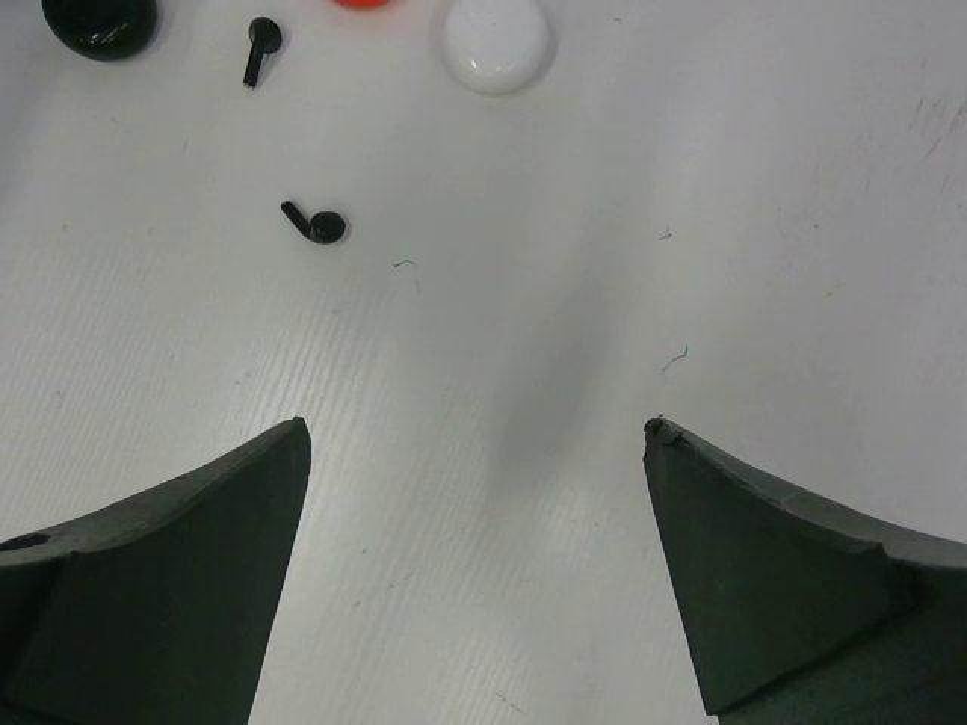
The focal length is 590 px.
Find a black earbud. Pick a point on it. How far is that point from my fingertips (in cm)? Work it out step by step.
Where the fingertips would meet: at (476, 431), depth: about 14.9 cm
Black earbud: at (327, 227), depth: about 27.4 cm
Forward = object depth - fingertip depth = 27.4 - 14.9 = 12.5 cm
Right of the fingertips: about -7.1 cm
Down from the fingertips: about -8.1 cm
Distance = sqrt(forward^2 + right^2 + down^2) = sqrt(12.5^2 + (-7.1)^2 + (-8.1)^2) = 16.5 cm
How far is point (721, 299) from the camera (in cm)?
27.6
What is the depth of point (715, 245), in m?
0.28
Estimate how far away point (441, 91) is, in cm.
28.2
